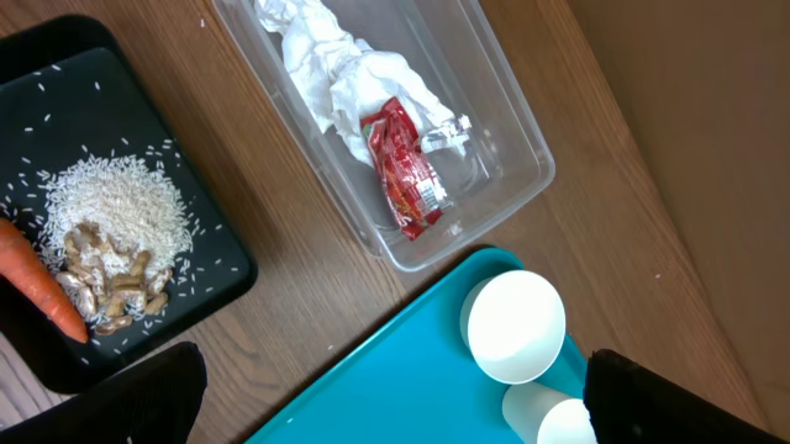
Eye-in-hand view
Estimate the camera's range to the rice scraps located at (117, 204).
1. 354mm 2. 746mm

1

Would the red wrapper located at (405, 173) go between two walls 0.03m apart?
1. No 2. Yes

1

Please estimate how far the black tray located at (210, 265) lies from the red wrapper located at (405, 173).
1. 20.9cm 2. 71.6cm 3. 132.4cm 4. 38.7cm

1

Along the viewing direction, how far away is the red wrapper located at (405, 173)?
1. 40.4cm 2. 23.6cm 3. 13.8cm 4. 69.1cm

1

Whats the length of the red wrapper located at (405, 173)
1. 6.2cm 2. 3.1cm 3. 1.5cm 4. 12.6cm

4

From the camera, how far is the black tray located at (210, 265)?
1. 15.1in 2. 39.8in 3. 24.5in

1

